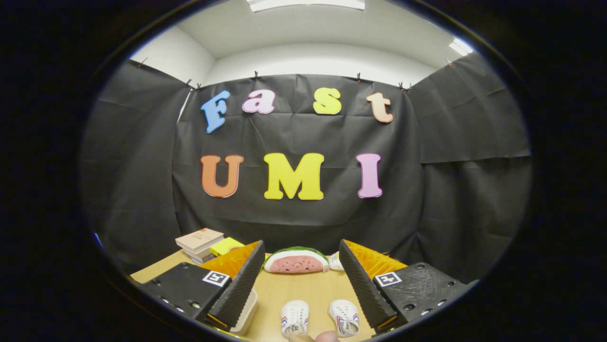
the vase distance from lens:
not in the image
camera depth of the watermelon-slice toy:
551 mm
